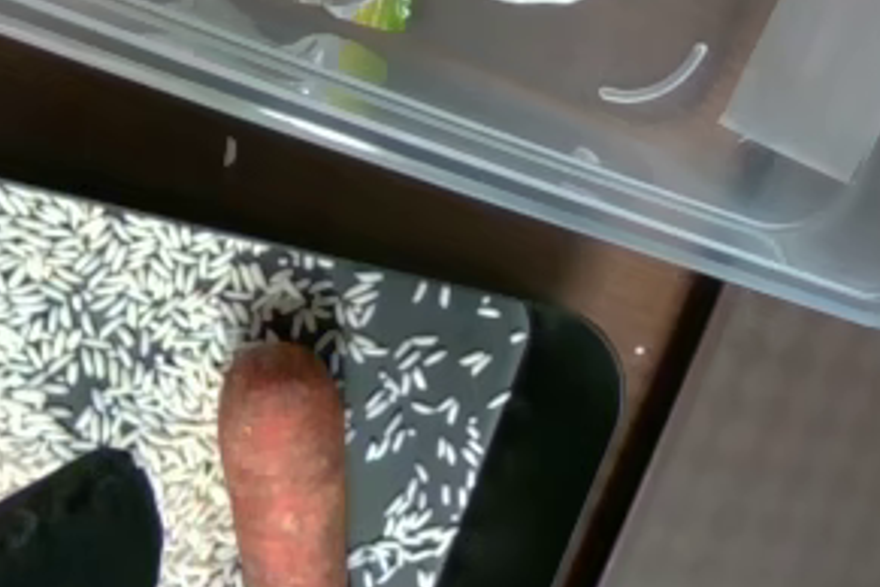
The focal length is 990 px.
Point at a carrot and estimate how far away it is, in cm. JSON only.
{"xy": [282, 409], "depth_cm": 21.1}
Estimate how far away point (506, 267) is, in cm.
25.3
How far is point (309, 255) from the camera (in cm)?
23.1
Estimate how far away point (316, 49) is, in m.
0.218
